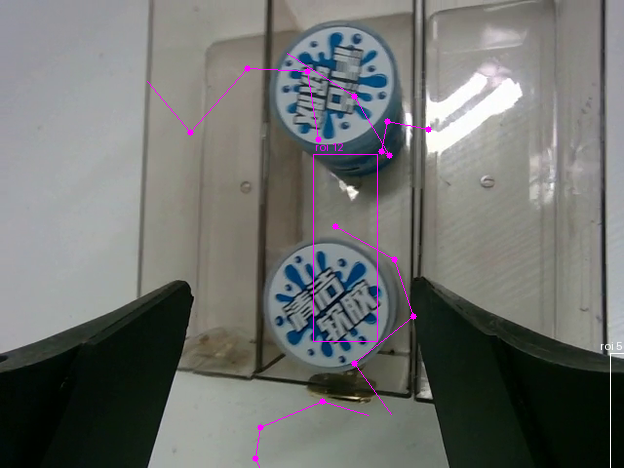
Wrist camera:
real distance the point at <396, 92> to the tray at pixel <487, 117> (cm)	8.8
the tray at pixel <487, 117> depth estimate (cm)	23.3
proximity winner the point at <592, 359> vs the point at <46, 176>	point at <592, 359>
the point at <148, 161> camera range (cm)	30.1
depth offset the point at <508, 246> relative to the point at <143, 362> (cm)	11.8
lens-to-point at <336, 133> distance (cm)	18.2
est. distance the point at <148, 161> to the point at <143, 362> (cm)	23.0
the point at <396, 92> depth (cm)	17.8
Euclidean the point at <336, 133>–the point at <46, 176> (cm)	28.4
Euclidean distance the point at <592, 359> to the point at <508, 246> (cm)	16.8
